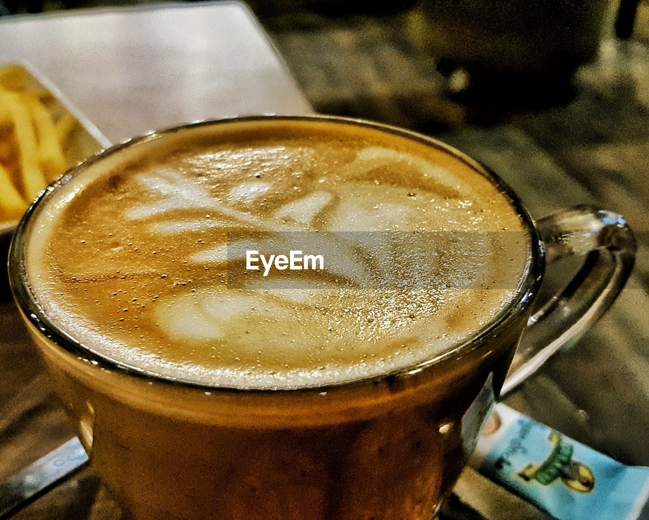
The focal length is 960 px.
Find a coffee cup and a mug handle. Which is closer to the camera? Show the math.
Coffee cup: at (291, 320), depth ≈ 15.9 cm
Mug handle: at (581, 289), depth ≈ 20.5 cm
Compare the depths: 15.9 < 20.5
Answer: coffee cup
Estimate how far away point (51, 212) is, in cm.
18.4
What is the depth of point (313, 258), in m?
0.172
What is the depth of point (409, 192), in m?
0.195
